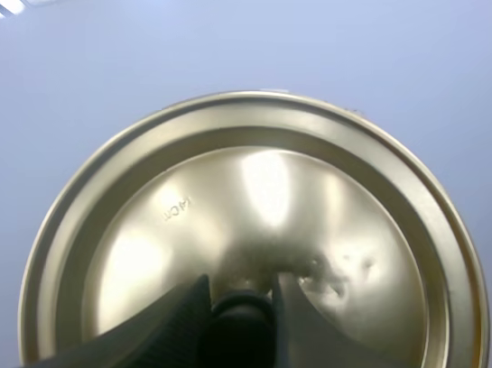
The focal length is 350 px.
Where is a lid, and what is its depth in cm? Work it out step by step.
Position in the image: (239, 188)
Edge pixels: (49, 212), (481, 275)
Size in the image = √((481 − 49)² + (275 − 212)²) = 437 px
Real size ≈ 17.8 cm
Depth = focal length × real size / size in the image = 350 × 17.8 / 437 = 14.3 cm
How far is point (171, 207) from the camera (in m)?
0.15
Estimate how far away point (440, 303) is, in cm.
14.3
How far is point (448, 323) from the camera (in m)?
0.14
